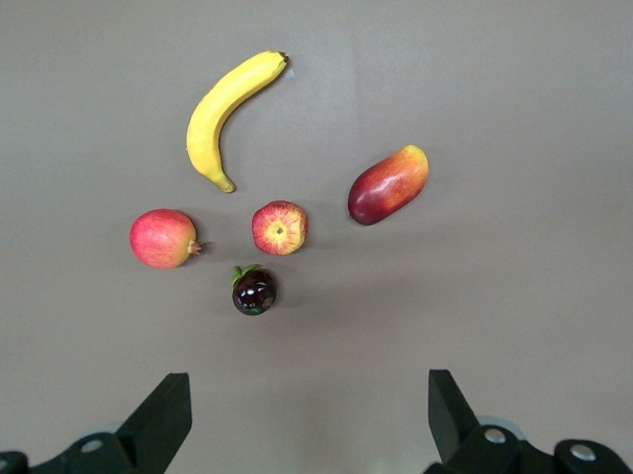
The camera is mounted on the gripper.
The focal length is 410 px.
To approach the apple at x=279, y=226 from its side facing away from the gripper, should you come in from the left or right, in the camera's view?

Left.

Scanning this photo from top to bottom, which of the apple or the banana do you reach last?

The apple.

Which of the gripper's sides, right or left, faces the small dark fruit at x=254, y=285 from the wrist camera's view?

Left.

